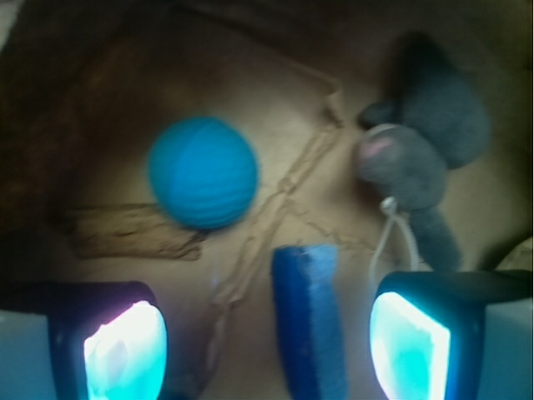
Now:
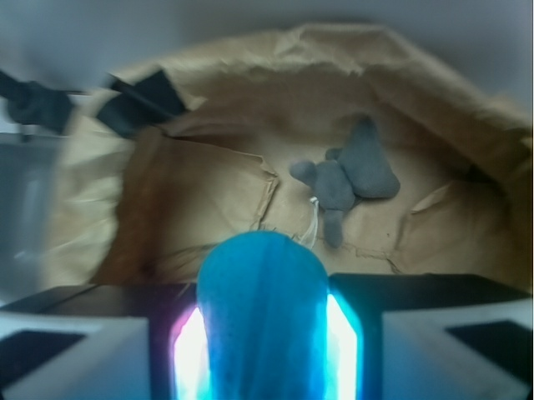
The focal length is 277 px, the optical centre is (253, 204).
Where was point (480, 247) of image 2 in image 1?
out of view
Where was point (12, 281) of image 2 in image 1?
out of view
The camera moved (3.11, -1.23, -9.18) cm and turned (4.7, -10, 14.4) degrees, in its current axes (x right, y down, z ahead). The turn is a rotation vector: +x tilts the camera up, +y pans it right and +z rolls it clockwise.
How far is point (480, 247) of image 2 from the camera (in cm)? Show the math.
Match in image 1: out of view, so can't triangulate
Depth ≈ 18.9 cm
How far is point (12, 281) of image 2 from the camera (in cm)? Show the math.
Match in image 1: out of view, so can't triangulate
Depth ≈ 29.0 cm
